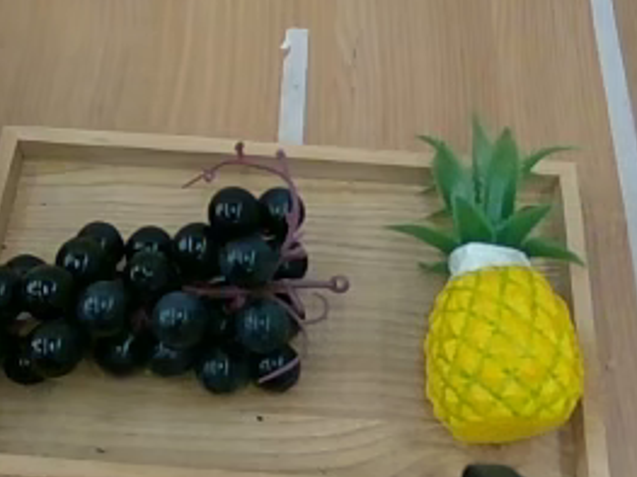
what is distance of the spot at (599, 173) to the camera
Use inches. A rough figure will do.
18in
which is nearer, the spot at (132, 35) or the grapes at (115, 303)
The grapes at (115, 303)
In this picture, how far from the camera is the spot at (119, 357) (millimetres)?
369mm
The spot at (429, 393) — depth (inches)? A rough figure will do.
14in
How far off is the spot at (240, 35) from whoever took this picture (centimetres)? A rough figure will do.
49cm
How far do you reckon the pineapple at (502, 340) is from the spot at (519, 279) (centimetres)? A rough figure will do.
3cm
